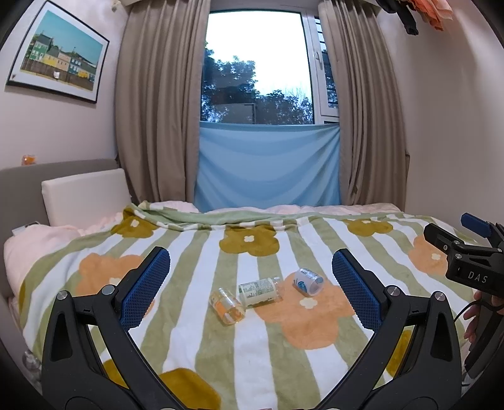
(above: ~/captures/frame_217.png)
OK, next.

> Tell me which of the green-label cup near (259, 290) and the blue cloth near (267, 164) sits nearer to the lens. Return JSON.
{"answer": "green-label cup"}
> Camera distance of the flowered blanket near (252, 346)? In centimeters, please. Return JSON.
{"answer_cm": 29.5}
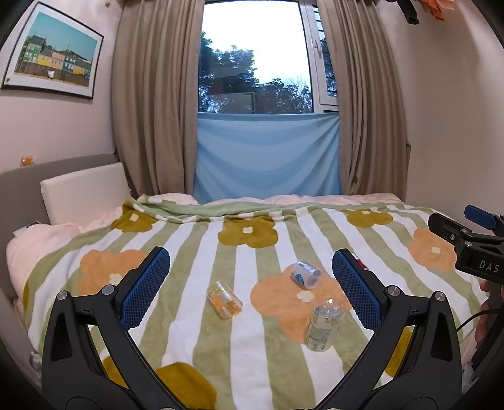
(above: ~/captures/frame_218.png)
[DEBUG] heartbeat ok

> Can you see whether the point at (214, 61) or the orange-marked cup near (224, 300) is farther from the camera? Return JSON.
{"answer": "point at (214, 61)"}
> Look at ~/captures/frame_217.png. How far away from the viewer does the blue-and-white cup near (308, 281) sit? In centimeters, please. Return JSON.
{"answer_cm": 45.2}
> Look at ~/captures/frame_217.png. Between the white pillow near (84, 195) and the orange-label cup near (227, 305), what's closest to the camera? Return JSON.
{"answer": "orange-label cup"}
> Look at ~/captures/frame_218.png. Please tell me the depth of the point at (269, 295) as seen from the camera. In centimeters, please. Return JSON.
{"answer_cm": 44.7}
